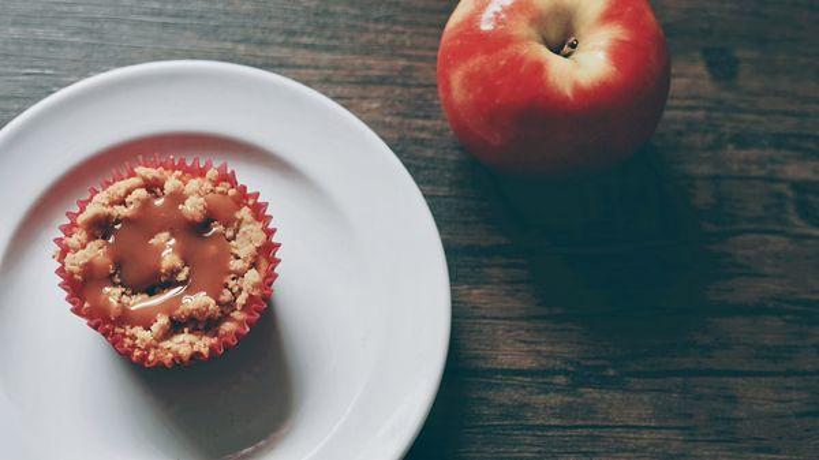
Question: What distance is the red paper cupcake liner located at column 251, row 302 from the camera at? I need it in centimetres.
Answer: About 39.7 centimetres

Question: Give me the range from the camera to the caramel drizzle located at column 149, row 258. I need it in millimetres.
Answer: About 394 millimetres

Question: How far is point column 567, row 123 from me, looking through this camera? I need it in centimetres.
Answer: About 41.1 centimetres

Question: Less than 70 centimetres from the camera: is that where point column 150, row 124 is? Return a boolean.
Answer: True

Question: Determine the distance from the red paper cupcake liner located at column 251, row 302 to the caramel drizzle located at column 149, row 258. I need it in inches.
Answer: About 1.4 inches

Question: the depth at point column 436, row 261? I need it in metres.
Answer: About 0.422 metres

